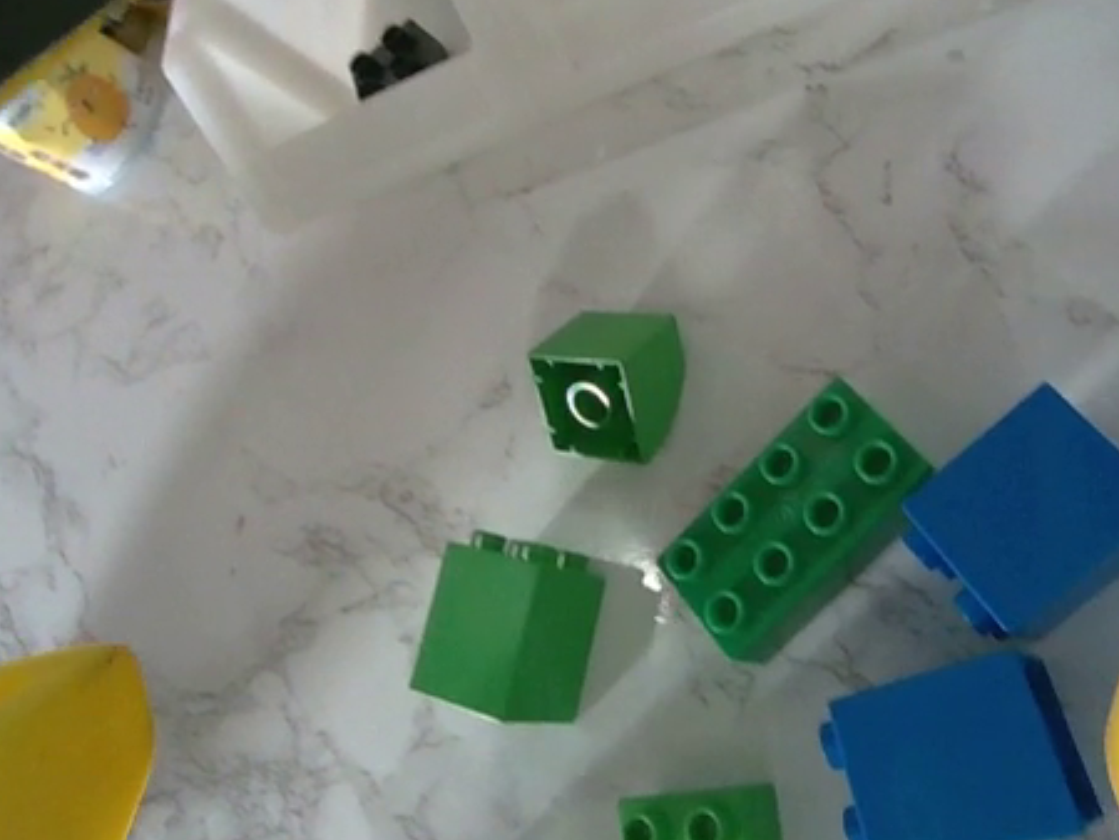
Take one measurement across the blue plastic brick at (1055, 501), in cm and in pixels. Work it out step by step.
Actual size ~ 3.9 cm
Edge pixels: (962, 582), (1118, 448)
Size in the image = sqrt((1118 - 962)**2 + (582 - 448)**2) = 206 px
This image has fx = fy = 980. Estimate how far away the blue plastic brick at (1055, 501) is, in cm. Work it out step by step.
Depth = focal length * actual size / size in the image = 980 * 3.9 / 206 = 18.6 cm
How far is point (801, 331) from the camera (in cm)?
26.0
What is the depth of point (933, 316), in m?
0.24
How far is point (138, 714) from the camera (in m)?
0.09
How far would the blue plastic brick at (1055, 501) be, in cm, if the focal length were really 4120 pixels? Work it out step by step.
Depth = focal length * actual size / size in the image = 4120 * 3.9 / 206 = 78.0 cm
